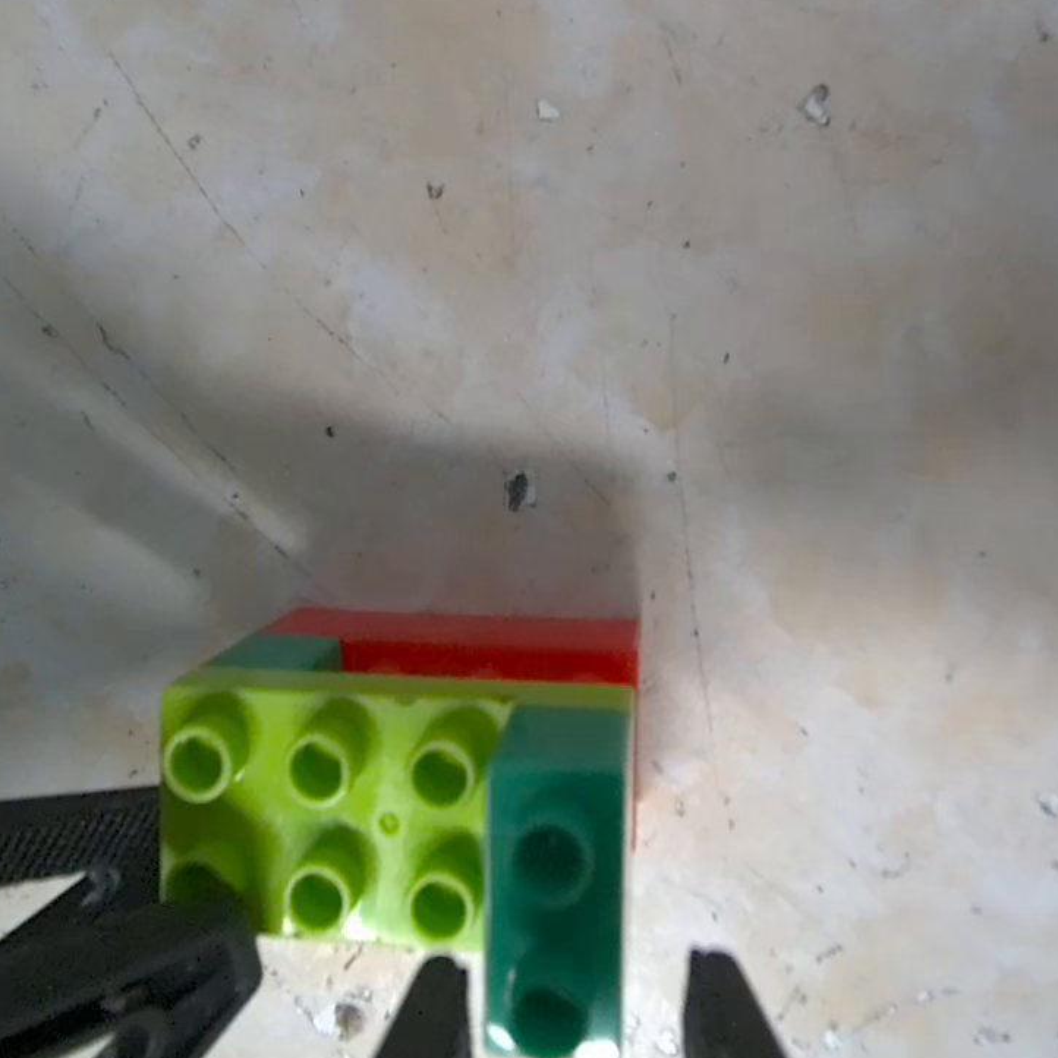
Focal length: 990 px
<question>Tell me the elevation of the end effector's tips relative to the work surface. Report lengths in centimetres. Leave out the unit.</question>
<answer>8.0</answer>
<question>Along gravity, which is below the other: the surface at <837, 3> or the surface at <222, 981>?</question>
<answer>surface at <837, 3></answer>
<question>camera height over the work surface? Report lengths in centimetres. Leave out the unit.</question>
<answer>17.2</answer>
